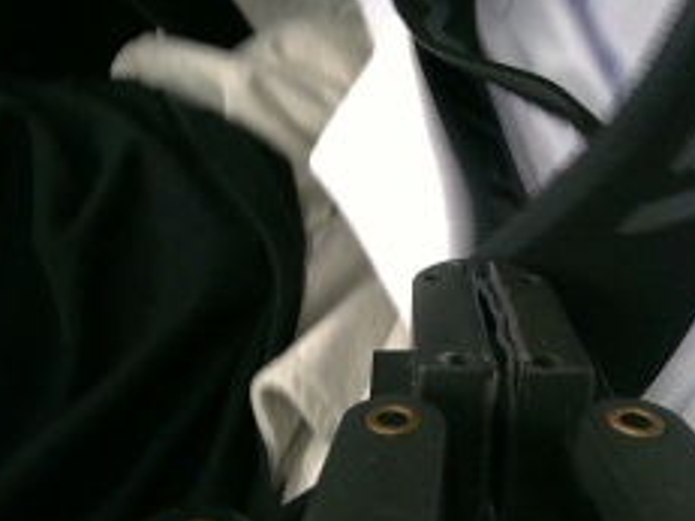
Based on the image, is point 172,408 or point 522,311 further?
point 172,408

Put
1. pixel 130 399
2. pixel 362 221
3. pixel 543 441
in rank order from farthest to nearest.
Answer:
pixel 130 399 > pixel 362 221 > pixel 543 441

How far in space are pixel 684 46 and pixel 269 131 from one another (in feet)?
0.78

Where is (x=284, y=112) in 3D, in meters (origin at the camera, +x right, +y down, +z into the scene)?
(-0.030, -0.072, 0.324)

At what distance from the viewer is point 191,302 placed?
25.8 cm

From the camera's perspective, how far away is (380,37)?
8.40 inches

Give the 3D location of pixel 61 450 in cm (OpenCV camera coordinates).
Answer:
(-10.3, 6.9, 24.6)

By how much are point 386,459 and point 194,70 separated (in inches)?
12.58

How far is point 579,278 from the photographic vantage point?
117mm

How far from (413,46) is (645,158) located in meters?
0.11

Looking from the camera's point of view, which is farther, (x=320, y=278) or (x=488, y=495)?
(x=320, y=278)

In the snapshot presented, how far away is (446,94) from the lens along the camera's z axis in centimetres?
18.6

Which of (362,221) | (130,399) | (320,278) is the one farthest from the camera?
(320,278)

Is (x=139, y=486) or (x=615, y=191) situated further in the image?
(x=139, y=486)

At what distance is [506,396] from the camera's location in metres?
0.08

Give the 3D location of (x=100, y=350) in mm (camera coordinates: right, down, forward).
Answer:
(-93, 34, 256)

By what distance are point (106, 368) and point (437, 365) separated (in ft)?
0.67

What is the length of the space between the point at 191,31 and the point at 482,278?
43.9 centimetres

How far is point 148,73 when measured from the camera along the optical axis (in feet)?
1.23

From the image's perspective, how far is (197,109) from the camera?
12.82 inches

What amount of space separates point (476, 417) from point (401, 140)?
0.12 metres

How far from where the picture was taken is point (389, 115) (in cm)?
19.3

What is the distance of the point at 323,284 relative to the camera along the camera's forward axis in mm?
289
